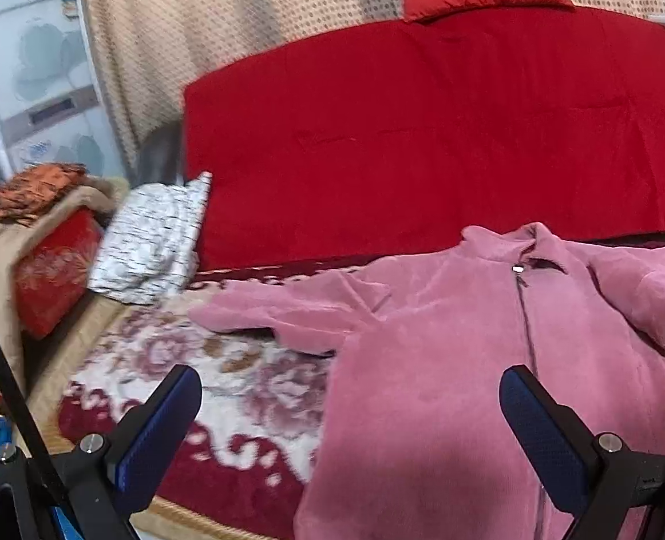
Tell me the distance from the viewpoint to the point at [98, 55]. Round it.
35 inches.
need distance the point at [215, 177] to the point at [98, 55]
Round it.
The distance is about 32 inches.
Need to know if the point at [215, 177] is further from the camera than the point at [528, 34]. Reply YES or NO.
YES
